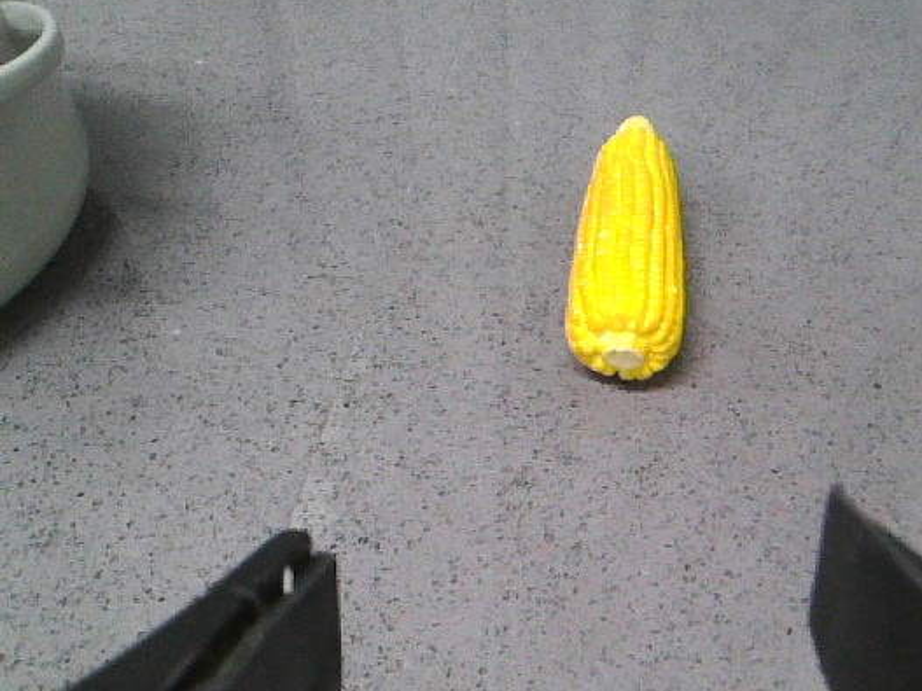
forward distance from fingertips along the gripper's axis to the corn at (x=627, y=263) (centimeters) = 26.2
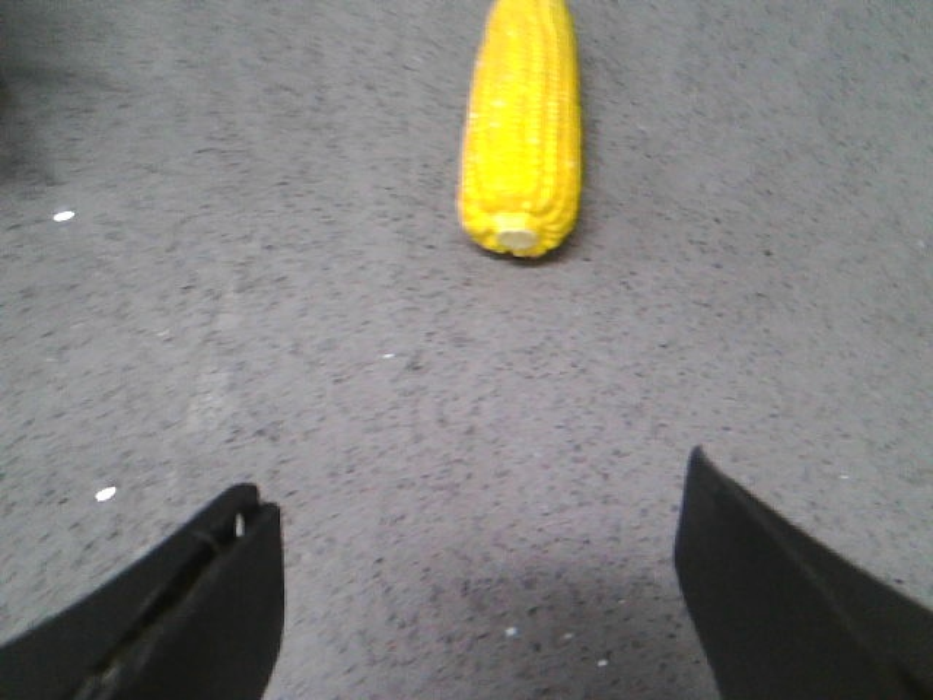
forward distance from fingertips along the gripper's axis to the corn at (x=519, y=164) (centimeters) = 19.9
